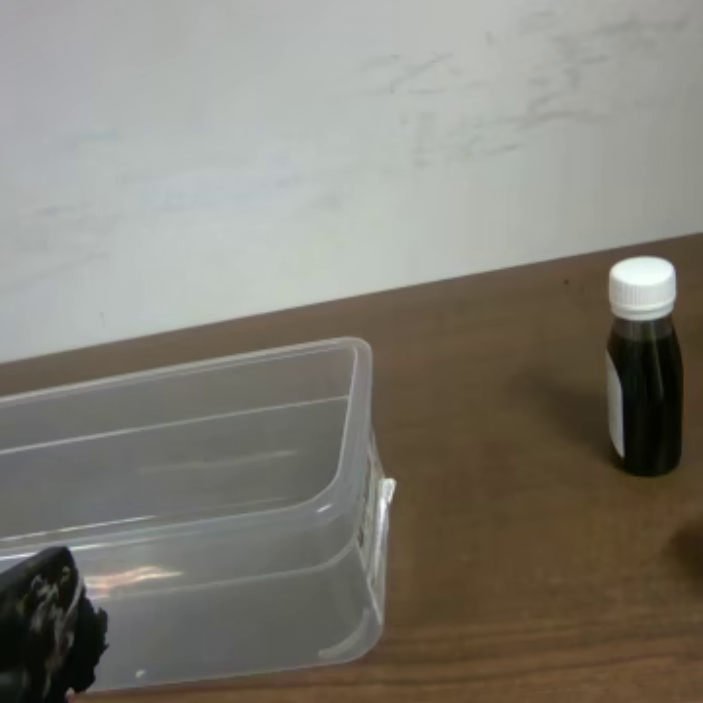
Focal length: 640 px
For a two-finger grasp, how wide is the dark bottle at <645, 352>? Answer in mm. 35
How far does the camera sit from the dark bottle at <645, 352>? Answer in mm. 306
